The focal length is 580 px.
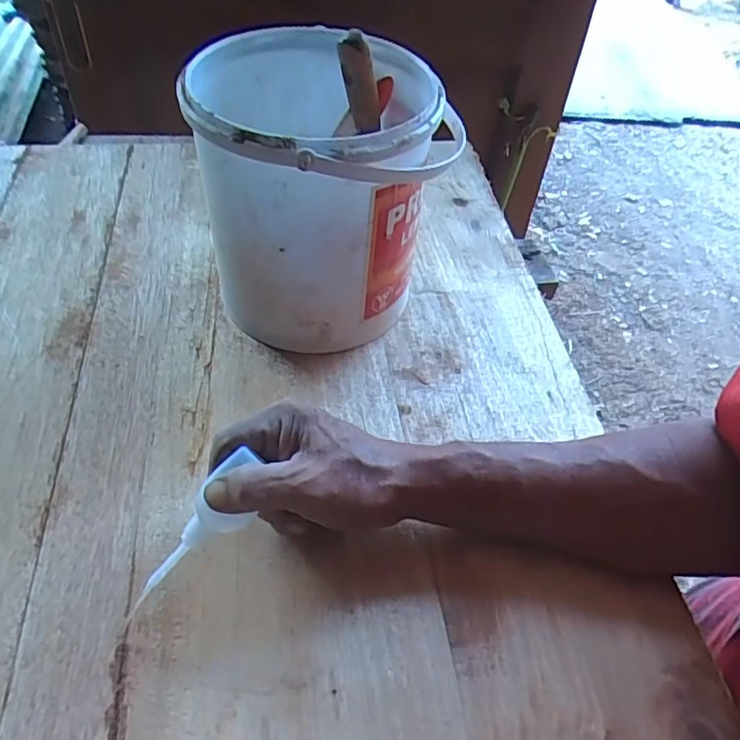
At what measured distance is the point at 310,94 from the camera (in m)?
0.489

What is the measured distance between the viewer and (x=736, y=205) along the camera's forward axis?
7.870ft

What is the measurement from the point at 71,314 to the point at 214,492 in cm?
27.2

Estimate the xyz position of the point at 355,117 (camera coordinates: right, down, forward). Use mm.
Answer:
(-11, -200, 460)

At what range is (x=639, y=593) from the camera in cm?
37.9

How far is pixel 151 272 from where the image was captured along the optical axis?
0.545m

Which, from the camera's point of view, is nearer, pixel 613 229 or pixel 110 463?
pixel 110 463

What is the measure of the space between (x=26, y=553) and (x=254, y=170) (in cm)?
28.3

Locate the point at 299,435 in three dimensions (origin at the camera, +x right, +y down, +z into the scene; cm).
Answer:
(-4.2, 3.9, 34.5)

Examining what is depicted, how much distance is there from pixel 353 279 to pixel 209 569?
0.753ft

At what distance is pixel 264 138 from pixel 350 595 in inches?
11.29

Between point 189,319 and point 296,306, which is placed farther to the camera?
point 189,319

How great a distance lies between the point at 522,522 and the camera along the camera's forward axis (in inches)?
14.52

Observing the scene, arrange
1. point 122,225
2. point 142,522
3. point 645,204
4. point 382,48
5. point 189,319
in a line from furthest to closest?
point 645,204
point 122,225
point 189,319
point 382,48
point 142,522

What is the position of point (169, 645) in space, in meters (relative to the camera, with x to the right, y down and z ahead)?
(-0.117, 0.162, 0.341)

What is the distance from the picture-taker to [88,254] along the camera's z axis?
0.561 meters

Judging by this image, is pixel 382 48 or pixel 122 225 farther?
pixel 122 225

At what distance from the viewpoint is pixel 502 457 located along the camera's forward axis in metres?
0.362

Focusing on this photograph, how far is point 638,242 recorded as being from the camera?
2.137m

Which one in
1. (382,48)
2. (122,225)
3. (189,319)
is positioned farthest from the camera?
(122,225)

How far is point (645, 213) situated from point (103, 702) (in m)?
2.452

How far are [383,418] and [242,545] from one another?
0.469 feet

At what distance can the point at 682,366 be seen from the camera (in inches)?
67.39
